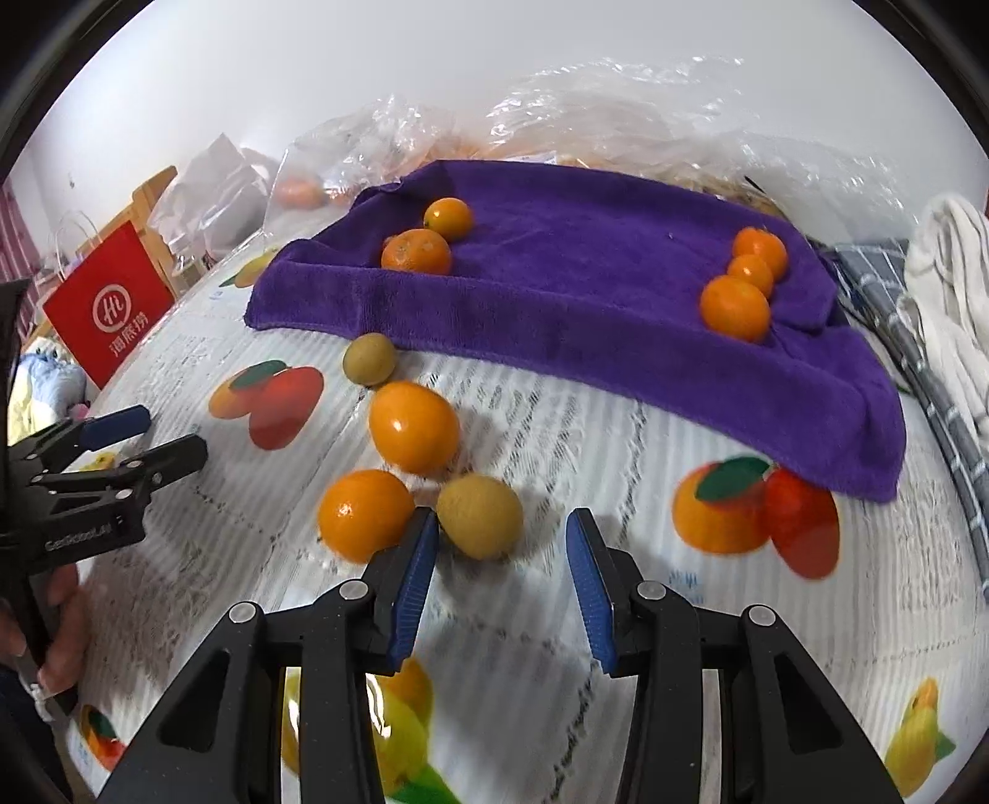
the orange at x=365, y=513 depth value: 4in.
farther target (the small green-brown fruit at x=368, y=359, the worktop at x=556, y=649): The small green-brown fruit.
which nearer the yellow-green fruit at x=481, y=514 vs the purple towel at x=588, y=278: The yellow-green fruit.
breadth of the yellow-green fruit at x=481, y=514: 1in.
